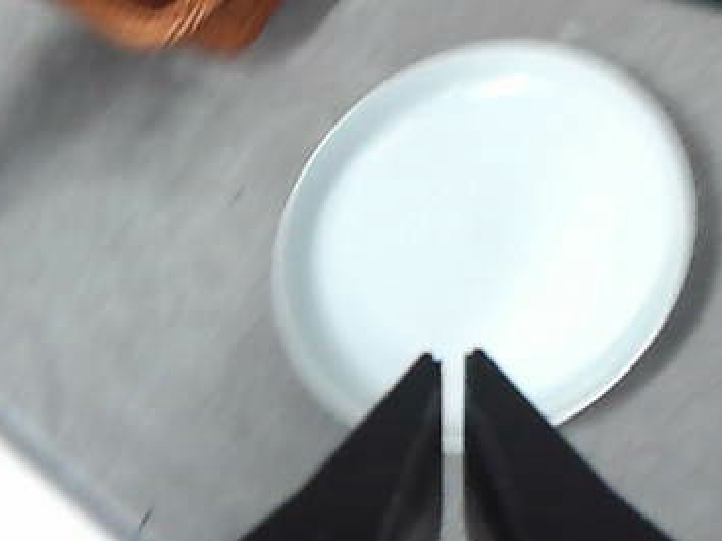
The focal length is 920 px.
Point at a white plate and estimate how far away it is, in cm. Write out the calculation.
Location: (498, 203)
Endpoints: (276, 300), (692, 184)
Span in the image = sqrt((692 - 276)^2 + (300 - 184)^2) = 432 px
True span: about 18.7 cm
Distance from the camera = focal length * true span / span in the image = 920 * 18.7 / 432 = 39.8 cm
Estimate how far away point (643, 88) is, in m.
0.41
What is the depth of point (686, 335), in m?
0.35
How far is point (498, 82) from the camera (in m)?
0.43
